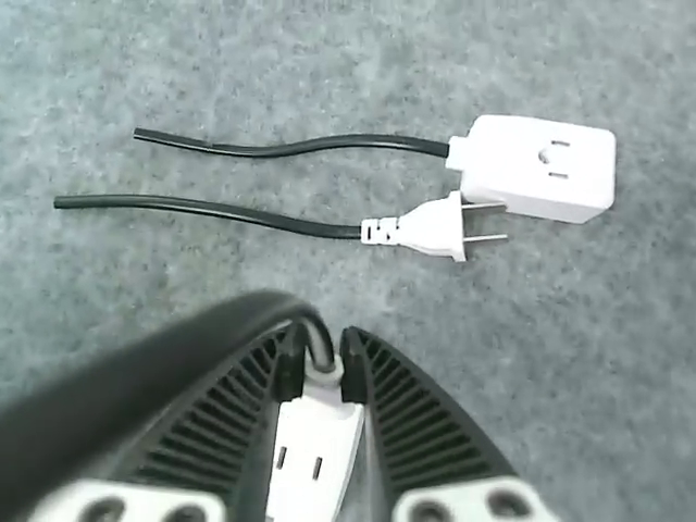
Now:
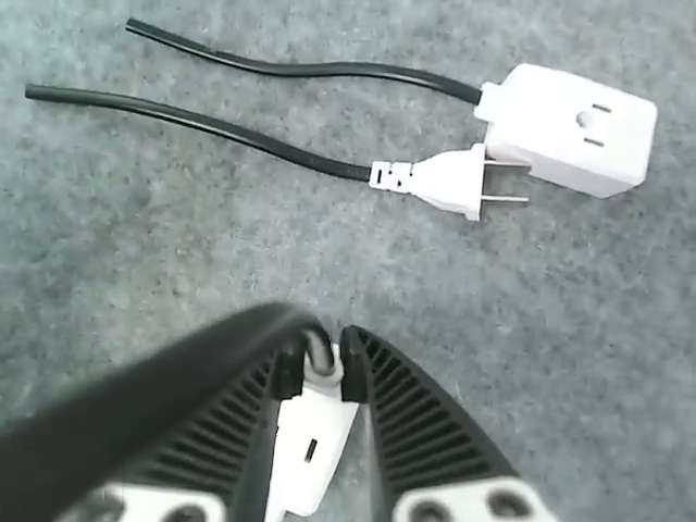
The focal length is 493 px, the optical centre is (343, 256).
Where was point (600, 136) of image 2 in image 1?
[564, 169]
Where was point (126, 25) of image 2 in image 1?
[134, 134]
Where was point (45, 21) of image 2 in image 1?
[65, 139]
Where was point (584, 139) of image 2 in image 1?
[549, 174]
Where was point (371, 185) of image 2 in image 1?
[363, 241]
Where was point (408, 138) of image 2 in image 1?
[393, 194]
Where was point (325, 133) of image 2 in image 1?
[316, 201]
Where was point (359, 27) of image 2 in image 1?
[335, 103]
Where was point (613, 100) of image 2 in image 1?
[570, 134]
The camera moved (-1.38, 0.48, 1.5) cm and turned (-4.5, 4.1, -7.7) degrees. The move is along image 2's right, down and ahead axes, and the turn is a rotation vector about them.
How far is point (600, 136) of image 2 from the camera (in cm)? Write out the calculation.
Match in image 1: (564, 169)
Lens distortion: small
With the camera's turn undone = (564, 169) rotated by (4.5, -4.1, 7.7) degrees = (538, 160)
Parallax in x = 538 - 600 = -62 px
Pixels from centre = 538 - 343 = 195 px
Depth = (focal length * move right - pixels from centre * move ahead) / parallax = (493 * (-1.38) - 195 * 1.5) / (-62) = (-680.34 - 292.5) / (-62) = -972.84 / (-62) = 15.7 cm
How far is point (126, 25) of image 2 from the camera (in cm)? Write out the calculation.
Match in image 1: (134, 134)
Lens distortion: small
With the camera's turn undone = (134, 134) rotated by (4.5, -4.1, 7.7) degrees = (107, 56)
Parallax in y = 56 - 25 = 31 px
Pixels from centre = 56 - 256 = -200 px
Depth = (focal length * move down - pixels from centre * move ahead) / parallax = (493 * 0.48 - (-200) * 1.5) / 31 = (236.64 - (-300)) / 31 = 536.64 / 31 = 17.3 cm
